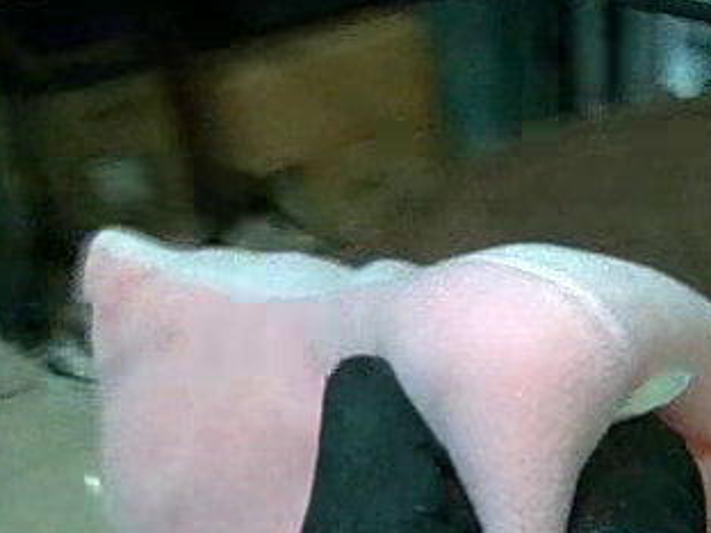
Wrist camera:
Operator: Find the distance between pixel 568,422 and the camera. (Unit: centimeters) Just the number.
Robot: 6.8
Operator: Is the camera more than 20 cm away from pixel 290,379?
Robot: no
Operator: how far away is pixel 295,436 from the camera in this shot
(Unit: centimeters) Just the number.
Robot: 11.8
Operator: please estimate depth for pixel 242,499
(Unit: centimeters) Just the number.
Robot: 12.7
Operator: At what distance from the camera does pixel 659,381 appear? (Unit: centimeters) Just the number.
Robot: 8.0
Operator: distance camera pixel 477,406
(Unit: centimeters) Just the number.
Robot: 7.0
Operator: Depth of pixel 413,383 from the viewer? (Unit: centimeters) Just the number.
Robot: 7.6
